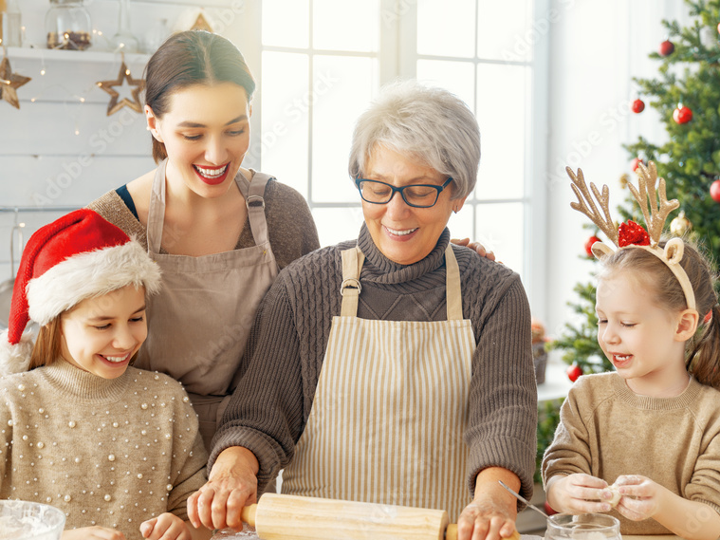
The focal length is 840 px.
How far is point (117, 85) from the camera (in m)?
2.723
